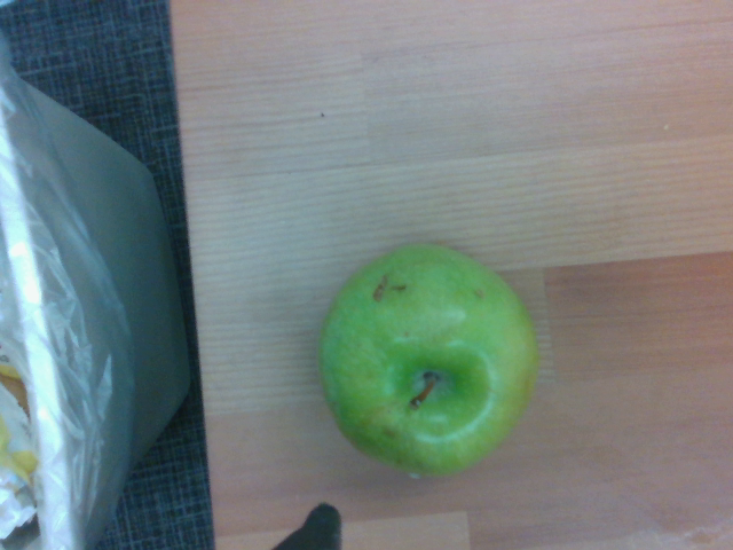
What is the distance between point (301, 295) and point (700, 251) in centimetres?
14.9

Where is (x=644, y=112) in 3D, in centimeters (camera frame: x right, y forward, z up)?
(10.4, 26.4, 5.9)

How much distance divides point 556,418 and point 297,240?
0.382 ft

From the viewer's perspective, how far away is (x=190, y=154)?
0.261 m

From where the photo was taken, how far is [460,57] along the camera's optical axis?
264mm

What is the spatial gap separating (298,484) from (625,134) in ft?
0.586

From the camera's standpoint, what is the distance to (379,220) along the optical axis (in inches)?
10.27

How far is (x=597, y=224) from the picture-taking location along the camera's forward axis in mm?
261

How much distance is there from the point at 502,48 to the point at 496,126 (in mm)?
30

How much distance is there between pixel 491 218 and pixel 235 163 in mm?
99

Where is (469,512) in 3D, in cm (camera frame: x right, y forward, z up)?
(3.7, 25.5, -8.9)

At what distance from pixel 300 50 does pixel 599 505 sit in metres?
0.202

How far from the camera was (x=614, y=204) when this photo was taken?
26.2 centimetres

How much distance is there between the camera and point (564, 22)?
0.872 feet

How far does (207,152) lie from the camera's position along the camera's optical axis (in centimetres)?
26.1

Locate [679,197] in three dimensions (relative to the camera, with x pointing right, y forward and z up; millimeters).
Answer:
(117, 262, 27)

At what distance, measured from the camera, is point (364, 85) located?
26.3 centimetres

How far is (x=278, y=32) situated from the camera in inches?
10.36
